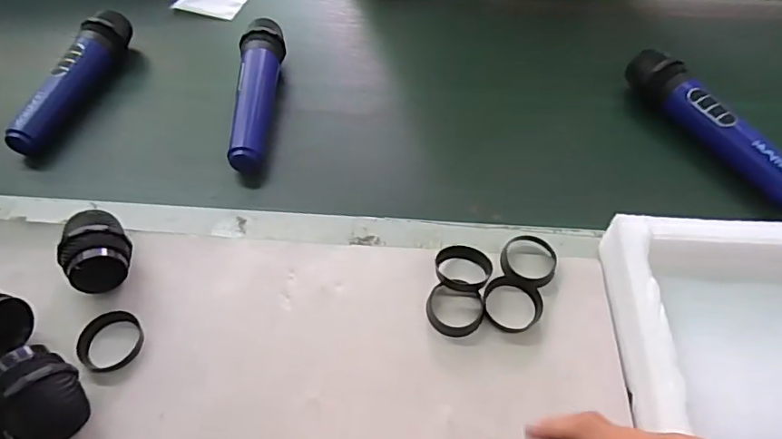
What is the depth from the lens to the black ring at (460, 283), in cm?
39.8
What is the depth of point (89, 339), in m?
0.36
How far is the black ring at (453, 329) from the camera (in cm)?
38.0
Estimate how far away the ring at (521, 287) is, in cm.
38.3
